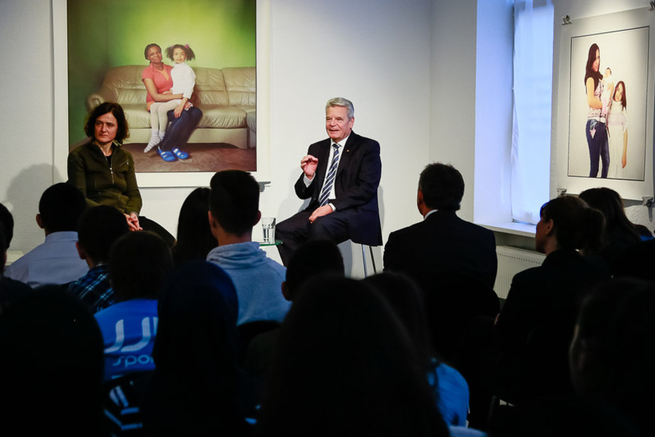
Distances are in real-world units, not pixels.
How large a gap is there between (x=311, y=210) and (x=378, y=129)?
146 centimetres

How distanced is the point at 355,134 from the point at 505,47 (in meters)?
1.82

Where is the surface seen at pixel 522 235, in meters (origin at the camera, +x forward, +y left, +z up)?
(6.71, -1.65, -0.14)

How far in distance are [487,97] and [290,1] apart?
212 cm

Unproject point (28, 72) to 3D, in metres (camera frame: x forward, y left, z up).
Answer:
(7.10, 2.70, 1.32)

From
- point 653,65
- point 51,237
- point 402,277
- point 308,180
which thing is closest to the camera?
point 402,277

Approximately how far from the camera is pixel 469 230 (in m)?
3.90

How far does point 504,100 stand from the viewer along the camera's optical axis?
7.57 m

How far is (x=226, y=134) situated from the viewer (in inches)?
296

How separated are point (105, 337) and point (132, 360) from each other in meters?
0.10

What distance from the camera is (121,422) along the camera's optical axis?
1973mm

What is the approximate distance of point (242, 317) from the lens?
2.86 meters

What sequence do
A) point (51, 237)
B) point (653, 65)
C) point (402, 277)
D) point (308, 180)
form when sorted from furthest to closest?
1. point (308, 180)
2. point (653, 65)
3. point (51, 237)
4. point (402, 277)

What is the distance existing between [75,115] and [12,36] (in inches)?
35.1

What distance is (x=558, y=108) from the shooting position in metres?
6.44

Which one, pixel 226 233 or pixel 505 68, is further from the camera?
pixel 505 68

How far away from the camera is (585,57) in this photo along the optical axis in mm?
6080

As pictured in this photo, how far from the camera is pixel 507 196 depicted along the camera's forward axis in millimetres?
7712

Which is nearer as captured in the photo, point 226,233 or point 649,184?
point 226,233

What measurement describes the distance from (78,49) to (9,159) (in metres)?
1.17

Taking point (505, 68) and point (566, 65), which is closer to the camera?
point (566, 65)

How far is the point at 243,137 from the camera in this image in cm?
756

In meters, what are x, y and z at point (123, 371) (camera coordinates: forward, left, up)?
(2.24, 0.58, -0.43)
